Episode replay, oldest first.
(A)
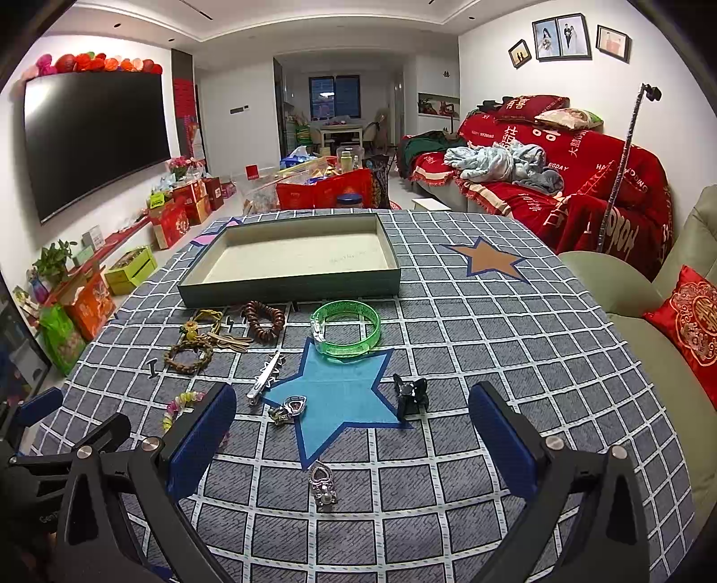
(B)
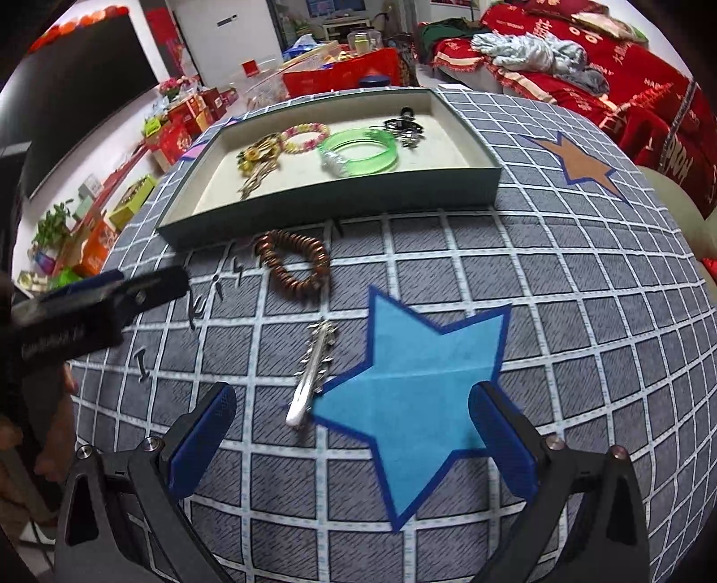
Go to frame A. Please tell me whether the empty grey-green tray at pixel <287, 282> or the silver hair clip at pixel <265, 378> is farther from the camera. My answer is the empty grey-green tray.
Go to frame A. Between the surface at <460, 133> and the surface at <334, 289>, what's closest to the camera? The surface at <334, 289>.
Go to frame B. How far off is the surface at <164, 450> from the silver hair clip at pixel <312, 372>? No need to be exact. ~9 cm
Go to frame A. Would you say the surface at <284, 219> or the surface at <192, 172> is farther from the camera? The surface at <192, 172> lies farther out.
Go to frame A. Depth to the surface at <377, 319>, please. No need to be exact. Around 28 cm.
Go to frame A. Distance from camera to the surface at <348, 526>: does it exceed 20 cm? No.
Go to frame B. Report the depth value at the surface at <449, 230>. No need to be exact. Looks like 18 cm.
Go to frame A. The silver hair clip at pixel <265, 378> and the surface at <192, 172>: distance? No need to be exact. Close to 294 cm.
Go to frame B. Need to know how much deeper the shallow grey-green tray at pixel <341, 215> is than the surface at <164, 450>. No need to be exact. Something like 14 cm.
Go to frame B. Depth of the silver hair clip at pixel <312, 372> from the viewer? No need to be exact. 14 cm.
